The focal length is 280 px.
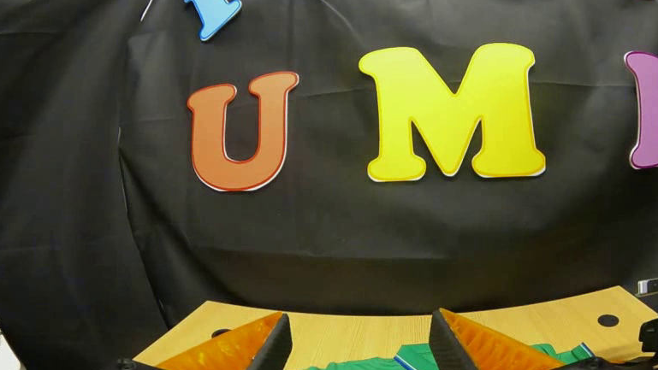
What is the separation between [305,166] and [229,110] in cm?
22.2

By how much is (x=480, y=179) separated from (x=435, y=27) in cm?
34.9

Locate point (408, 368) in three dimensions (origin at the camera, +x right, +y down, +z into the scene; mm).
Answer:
(115, 330, 327)

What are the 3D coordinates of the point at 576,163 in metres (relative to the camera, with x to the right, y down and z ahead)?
(0.492, -0.055, 0.383)

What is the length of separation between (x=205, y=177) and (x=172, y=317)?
56.1 cm

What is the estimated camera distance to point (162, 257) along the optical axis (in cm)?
64.2

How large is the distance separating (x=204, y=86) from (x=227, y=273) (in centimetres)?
49.6

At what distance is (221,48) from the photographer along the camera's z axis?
531mm

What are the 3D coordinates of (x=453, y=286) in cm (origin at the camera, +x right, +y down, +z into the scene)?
(24.6, 23.5, 47.7)

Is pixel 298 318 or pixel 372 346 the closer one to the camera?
pixel 372 346

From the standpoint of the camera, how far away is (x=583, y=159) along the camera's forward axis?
37.8cm

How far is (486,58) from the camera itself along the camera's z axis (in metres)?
0.404

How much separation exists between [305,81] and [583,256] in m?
0.749

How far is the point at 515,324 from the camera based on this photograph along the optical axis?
36.5 centimetres

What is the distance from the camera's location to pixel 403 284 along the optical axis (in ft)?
1.644

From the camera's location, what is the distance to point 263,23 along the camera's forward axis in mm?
502

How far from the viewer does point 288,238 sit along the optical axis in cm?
54.4

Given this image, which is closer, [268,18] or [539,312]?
[539,312]

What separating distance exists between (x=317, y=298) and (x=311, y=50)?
58.8cm

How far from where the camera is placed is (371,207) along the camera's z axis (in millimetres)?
498
